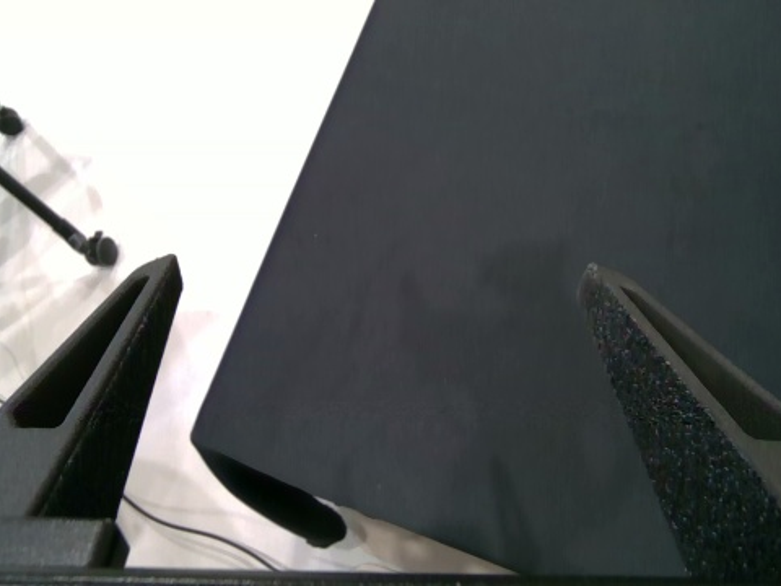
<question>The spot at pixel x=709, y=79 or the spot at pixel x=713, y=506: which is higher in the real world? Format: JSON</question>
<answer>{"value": "spot at pixel x=713, y=506"}</answer>
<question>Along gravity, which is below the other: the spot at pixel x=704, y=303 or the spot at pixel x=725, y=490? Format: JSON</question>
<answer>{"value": "spot at pixel x=704, y=303"}</answer>
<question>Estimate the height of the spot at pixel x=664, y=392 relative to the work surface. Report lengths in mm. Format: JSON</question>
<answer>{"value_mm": 264}</answer>
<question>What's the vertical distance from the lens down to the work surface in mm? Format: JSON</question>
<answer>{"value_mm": 368}</answer>
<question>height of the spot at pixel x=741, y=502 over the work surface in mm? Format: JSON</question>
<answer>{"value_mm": 277}</answer>
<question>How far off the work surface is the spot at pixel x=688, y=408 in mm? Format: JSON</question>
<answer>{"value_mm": 270}</answer>
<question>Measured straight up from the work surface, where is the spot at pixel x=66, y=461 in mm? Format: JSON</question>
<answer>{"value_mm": 302}</answer>
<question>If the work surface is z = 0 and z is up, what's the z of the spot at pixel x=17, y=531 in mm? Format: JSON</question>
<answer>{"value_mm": 309}</answer>
